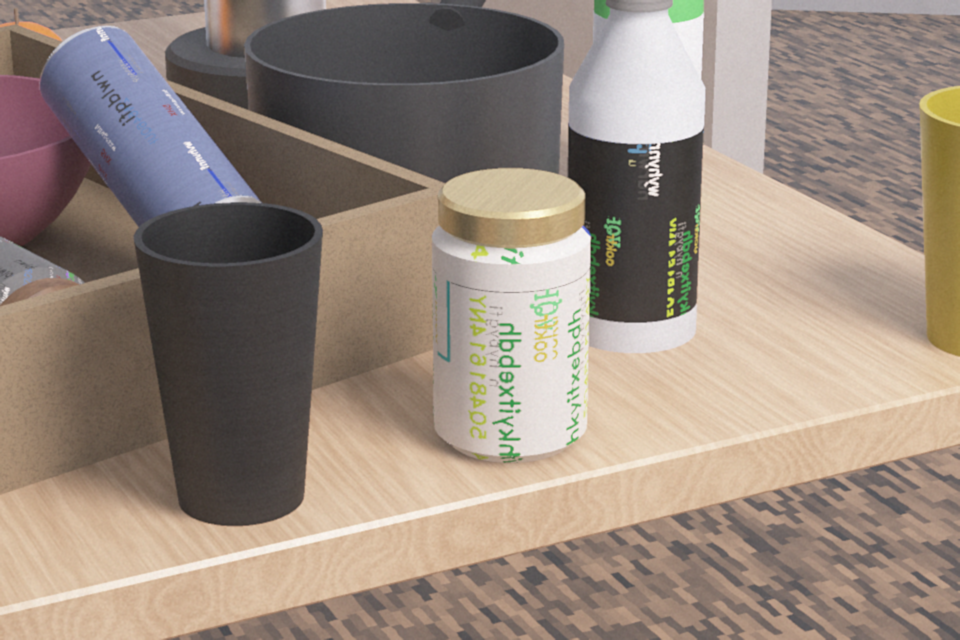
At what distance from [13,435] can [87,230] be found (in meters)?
0.30

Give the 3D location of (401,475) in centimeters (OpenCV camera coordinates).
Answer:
(-3.2, 6.3, 87.4)

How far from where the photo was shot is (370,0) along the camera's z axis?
1622 mm

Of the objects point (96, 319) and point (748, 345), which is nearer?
point (96, 319)

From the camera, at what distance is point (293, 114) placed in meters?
1.09

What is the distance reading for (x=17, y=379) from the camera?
33.40 inches

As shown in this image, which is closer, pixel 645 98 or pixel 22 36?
pixel 645 98

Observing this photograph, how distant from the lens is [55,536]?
826mm

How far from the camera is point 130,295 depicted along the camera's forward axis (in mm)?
873

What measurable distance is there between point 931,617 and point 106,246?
1.16m

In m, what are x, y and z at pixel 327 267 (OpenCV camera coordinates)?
(-0.067, -0.023, 0.938)

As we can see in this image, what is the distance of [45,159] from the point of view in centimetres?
104.9

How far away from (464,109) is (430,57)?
0.525ft

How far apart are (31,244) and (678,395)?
0.37 m

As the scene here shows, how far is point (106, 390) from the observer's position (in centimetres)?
87.9

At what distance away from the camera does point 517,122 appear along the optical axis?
1.10 m

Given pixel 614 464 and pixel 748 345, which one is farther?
pixel 748 345
